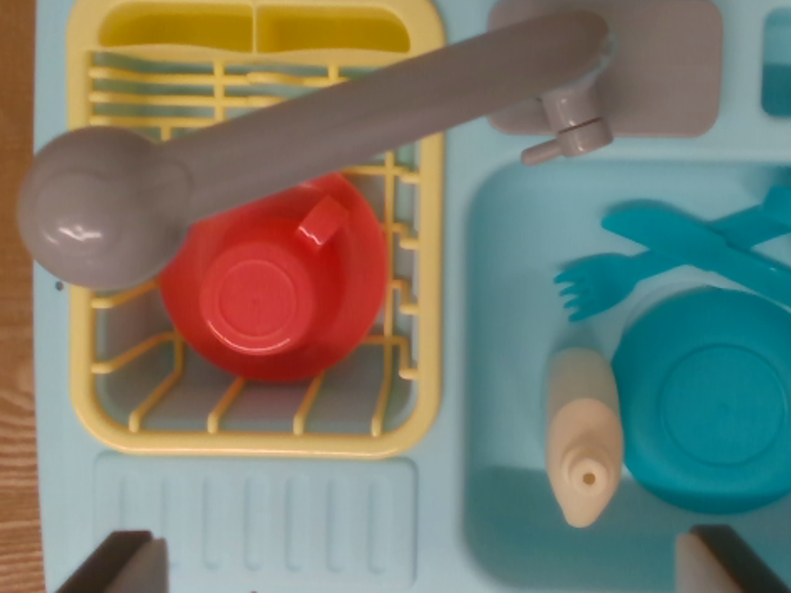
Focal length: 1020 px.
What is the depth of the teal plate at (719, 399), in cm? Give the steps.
Actual size ≈ 9.8 cm
Opposite edges: (712, 289), (740, 512)
Size in the image = √((740 − 712)² + (512 − 289)²) = 225 px
Distance from the camera = focal length × actual size ÷ size in the image = 1020 × 9.8 ÷ 225 = 44.4 cm
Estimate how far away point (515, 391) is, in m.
0.455
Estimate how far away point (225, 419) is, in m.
0.404
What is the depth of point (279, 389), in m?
0.438
